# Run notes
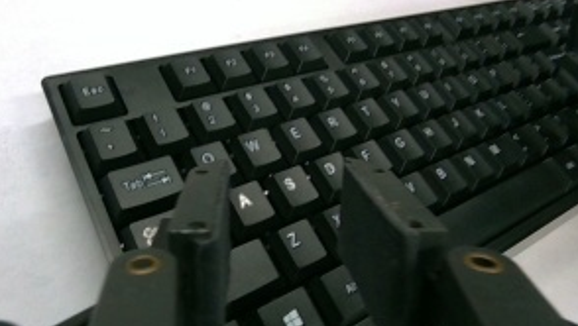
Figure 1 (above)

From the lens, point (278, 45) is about 20 centimeters away.
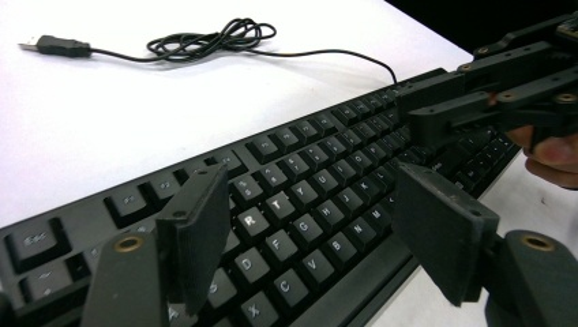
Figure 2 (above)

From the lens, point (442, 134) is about 16 centimeters away.
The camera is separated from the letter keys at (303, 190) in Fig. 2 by 18 centimeters.
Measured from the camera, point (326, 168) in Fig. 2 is 20 centimeters away.
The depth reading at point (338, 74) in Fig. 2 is 33 centimeters.
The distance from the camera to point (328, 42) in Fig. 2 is 37 centimeters.
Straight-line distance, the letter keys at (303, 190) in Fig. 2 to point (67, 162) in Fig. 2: 14 centimeters.
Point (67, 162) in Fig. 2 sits 17 centimeters from the camera.
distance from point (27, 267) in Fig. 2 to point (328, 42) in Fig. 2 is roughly 35 centimeters
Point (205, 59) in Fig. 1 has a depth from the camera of 18 centimeters.
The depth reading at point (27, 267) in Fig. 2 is 12 centimeters.
